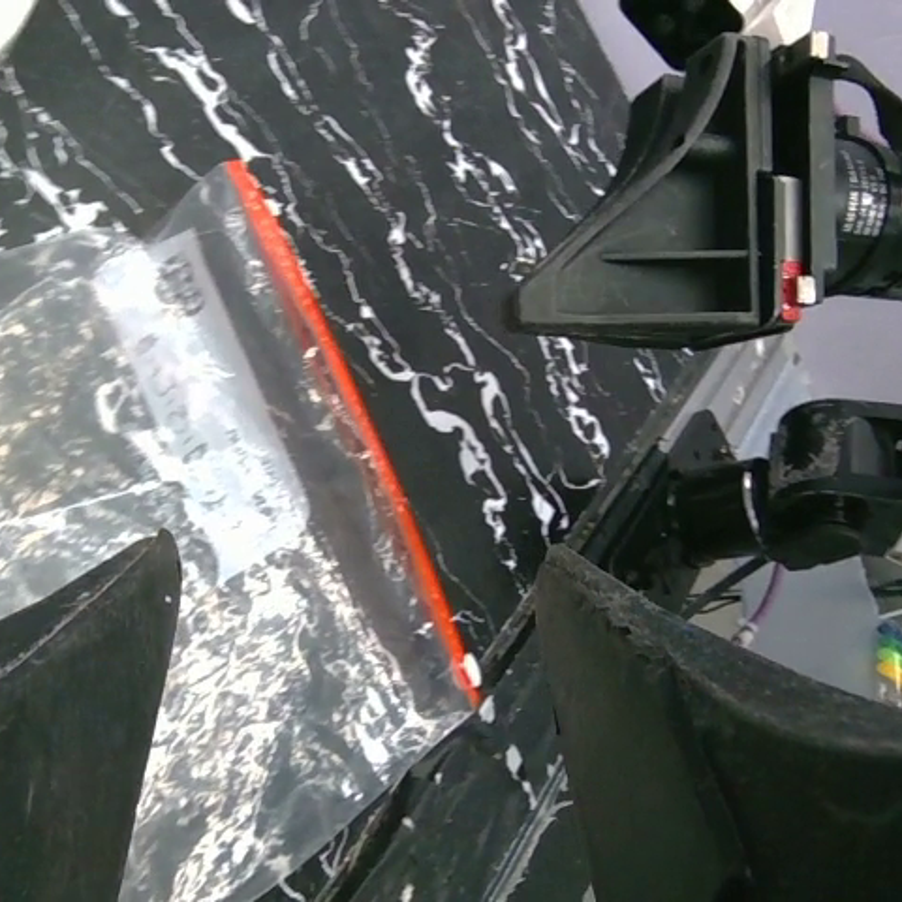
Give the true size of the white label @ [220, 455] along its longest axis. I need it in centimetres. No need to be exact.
roughly 14 centimetres

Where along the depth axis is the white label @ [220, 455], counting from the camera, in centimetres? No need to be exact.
roughly 34 centimetres

